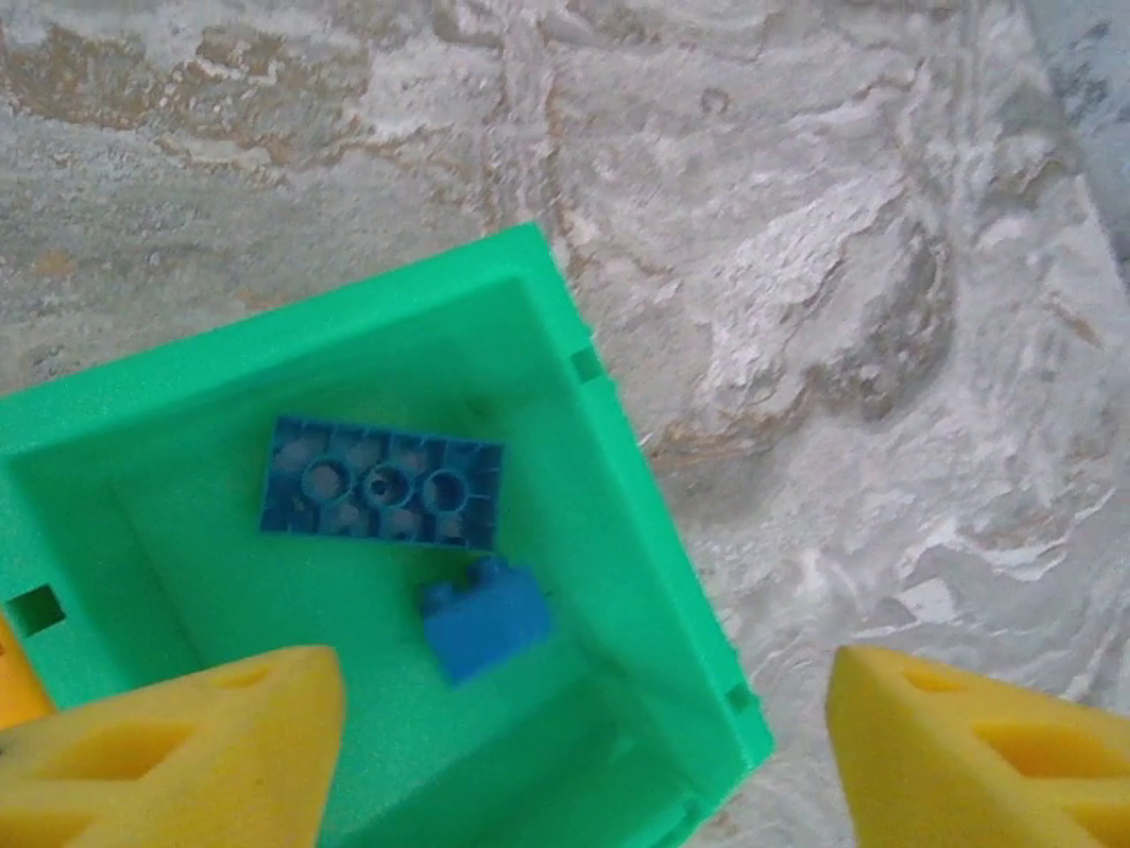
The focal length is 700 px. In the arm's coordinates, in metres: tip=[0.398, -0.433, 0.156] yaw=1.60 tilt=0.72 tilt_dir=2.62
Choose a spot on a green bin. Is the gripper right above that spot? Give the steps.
Green bin: pixel (610, 433)
Spot straight below the gripper: (417, 606)
Gap right in the picture ~ 0.031 m
Gap up in the picture ~ 0.043 m
Picture right, in the arm's axes = (cos(yaw), sin(yaw)) = (cos(1.60), sin(1.60)) = (-0.029, 1.000)
Picture up, in the arm's axes = (-sin(yaw), cos(yaw)) = (-1.000, -0.029)
Move = gap right * picture right + gap up * picture up = 0.031 * (-0.029, 1.000) + 0.043 * (-1.000, -0.029) = (-0.044, 0.030) m
Goal = tip + move = (0.398, -0.433) + (-0.044, 0.030) = (0.354, -0.403) m
Distance to move = sqrt((-0.044)**2 + 0.030**2) = 0.053 m
Lined up (within 0.02 m)? 0.053 >= 0.02, so no
